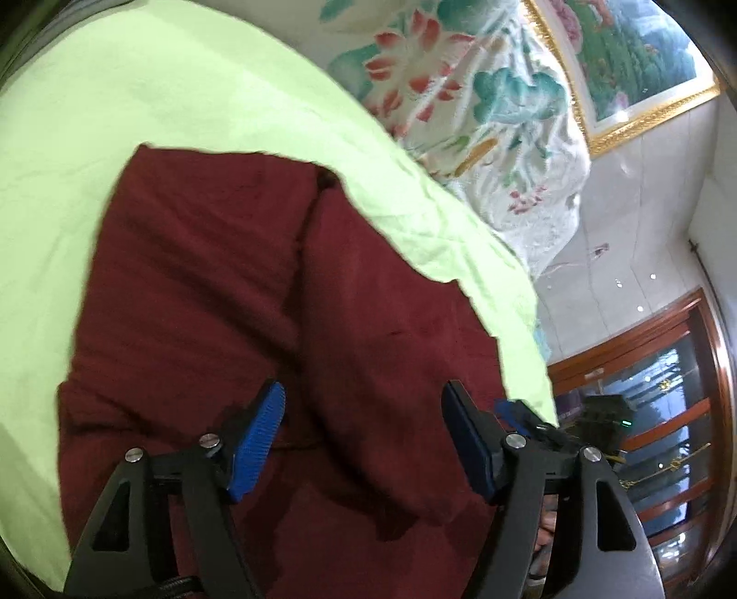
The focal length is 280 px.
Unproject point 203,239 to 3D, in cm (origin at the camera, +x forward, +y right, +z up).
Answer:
(14.8, -9.6, 4.2)

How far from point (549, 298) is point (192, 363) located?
1.851 m

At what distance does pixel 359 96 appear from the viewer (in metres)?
0.342

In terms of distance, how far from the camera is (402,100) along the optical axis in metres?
0.353

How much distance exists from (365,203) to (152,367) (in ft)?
0.891

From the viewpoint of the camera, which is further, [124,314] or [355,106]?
[355,106]

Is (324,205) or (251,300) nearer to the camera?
(251,300)

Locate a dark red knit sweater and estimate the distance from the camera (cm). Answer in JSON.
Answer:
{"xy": [239, 285], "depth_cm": 15.2}

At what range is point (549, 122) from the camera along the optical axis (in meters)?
0.426

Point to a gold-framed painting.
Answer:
(635, 60)

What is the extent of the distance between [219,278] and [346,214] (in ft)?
0.463

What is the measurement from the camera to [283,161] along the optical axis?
0.211 meters

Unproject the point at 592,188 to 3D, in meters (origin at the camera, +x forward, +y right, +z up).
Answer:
(0.811, 0.954, 0.503)

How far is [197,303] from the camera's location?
136 millimetres

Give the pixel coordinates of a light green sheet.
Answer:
(138, 92)

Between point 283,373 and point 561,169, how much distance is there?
0.796 meters

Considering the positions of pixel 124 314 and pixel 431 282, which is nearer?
pixel 124 314

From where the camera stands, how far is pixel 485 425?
0.082 metres

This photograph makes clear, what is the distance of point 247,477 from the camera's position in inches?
2.71

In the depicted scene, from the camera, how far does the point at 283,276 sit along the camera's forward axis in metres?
0.182
